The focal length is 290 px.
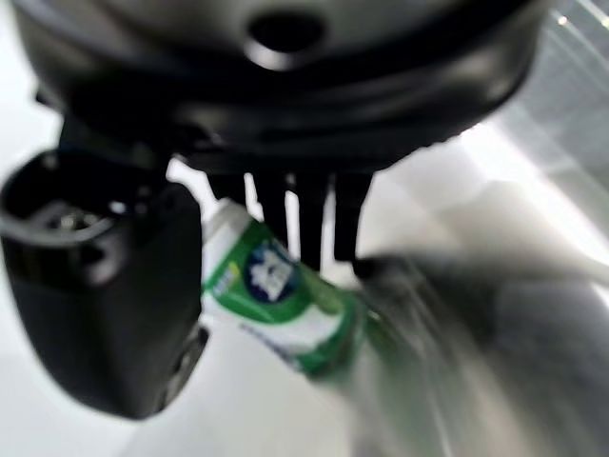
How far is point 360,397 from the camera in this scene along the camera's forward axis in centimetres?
16.4

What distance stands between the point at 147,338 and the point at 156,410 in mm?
23

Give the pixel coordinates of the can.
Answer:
[281,296]

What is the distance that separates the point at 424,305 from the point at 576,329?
0.267ft

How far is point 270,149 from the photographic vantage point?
6.4 centimetres

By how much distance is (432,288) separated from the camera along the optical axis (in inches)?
7.41

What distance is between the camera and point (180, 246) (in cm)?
7.1

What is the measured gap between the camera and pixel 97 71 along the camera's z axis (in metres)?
0.049

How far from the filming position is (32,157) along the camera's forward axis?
0.061 m

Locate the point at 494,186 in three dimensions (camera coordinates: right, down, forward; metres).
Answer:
(0.131, -0.036, 0.197)

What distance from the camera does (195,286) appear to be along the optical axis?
79mm

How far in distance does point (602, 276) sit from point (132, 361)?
237 mm

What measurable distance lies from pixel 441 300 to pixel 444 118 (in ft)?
0.499

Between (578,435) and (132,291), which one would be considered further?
(578,435)

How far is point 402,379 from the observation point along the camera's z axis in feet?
0.549

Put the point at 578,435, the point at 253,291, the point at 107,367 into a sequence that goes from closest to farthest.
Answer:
the point at 107,367
the point at 253,291
the point at 578,435

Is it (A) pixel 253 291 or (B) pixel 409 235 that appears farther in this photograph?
(B) pixel 409 235

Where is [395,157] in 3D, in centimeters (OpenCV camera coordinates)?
(2.3, -2.0, 7.2)
